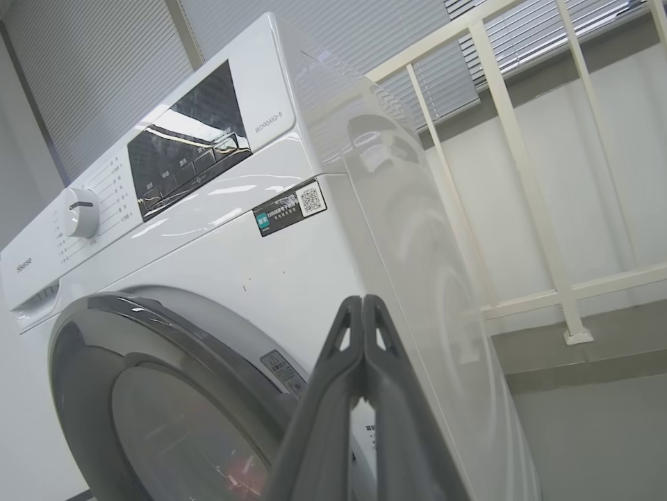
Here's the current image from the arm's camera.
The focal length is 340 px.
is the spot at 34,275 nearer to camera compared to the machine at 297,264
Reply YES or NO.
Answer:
NO
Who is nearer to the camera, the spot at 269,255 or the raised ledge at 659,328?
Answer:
spot at 269,255
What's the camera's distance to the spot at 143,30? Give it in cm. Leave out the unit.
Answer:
131.1
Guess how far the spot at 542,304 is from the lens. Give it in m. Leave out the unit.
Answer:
0.930
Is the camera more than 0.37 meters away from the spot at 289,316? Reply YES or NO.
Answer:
NO
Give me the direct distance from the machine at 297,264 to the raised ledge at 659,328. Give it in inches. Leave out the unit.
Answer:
41.5
